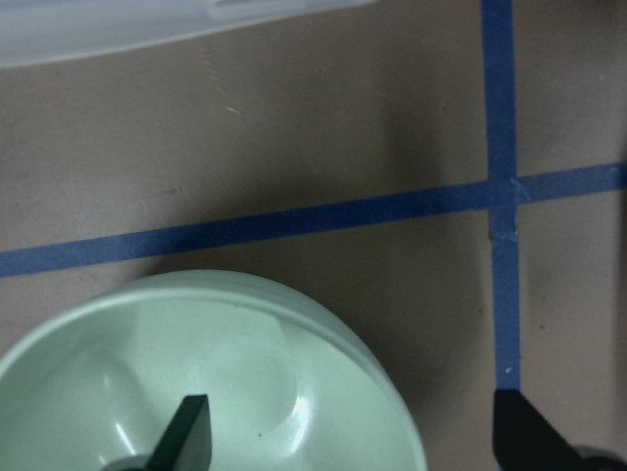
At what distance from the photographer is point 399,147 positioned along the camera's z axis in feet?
0.535

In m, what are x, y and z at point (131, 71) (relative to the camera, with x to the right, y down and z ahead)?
(-0.061, -0.055, 0.156)

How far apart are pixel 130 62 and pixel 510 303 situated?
0.163m

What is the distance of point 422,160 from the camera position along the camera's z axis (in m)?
0.164

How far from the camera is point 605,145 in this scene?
0.163m

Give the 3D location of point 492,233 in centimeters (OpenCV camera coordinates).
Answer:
(6.6, -0.1, 17.3)

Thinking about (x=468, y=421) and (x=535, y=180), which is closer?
(x=535, y=180)

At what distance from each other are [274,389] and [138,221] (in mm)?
84

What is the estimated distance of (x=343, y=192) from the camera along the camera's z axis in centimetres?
16.8

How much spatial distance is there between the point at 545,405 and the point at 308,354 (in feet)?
0.345

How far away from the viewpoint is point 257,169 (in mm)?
165

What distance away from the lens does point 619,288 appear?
0.180m

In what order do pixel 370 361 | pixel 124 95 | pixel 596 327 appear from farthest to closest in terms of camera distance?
pixel 596 327 → pixel 124 95 → pixel 370 361

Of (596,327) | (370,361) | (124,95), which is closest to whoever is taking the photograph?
(370,361)

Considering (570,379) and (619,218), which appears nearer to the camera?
(619,218)

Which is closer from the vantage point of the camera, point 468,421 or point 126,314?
point 126,314

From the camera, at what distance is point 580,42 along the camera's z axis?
15.3cm

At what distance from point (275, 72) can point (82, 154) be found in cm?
7.4

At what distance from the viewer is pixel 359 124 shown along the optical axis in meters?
0.161

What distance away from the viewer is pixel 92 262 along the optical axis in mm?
176

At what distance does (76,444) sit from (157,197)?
95 millimetres

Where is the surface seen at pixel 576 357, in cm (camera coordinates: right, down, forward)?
(10.7, 4.9, 18.9)

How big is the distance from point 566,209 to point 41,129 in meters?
0.189
